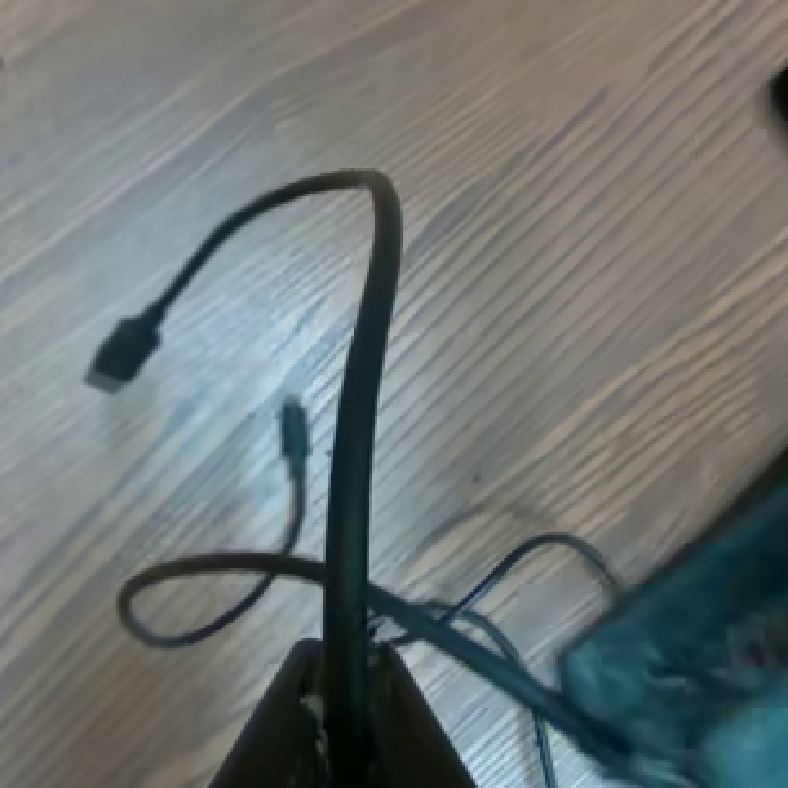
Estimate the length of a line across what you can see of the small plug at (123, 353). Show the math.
True size ≈ 4.0 cm
Edge pixels: (98, 387), (151, 317)
Size in the image = √((151 − 98)² + (387 − 317)²) = 88 px
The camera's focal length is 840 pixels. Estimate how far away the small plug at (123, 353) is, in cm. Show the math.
Distance from the camera = focal length × true size ÷ size in the image = 840 × 4.0 ÷ 88 = 38.2 cm
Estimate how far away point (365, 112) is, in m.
0.42
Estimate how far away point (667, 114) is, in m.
0.45
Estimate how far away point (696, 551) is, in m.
0.12
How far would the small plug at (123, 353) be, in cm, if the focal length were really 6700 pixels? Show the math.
Distance from the camera = focal length × true size ÷ size in the image = 6700 × 4.0 ÷ 88 = 304.5 cm
